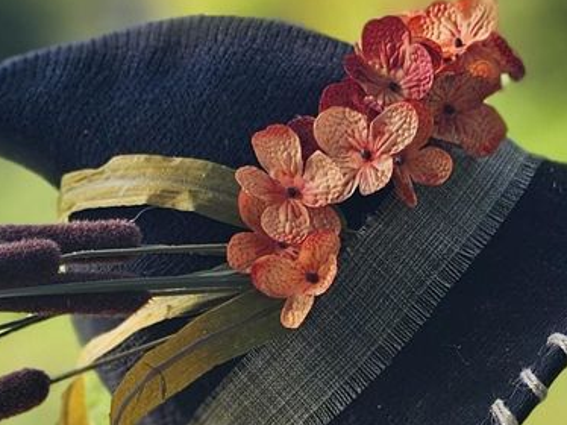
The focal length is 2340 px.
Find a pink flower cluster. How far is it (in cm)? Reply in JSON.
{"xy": [370, 141], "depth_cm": 90.8}
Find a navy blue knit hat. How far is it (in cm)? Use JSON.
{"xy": [379, 336], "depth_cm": 91.9}
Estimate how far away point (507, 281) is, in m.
0.920
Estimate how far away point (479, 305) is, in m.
0.915
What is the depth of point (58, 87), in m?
0.974
